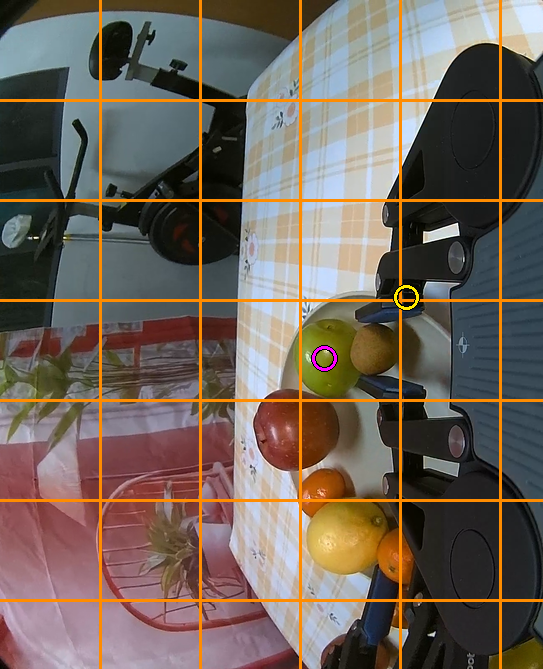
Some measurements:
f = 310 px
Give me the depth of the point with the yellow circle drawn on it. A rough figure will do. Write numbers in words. nine centimetres
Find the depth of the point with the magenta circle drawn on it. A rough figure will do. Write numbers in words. eighteen centimetres
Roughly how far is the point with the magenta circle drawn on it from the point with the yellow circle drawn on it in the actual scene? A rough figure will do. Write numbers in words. nine centimetres
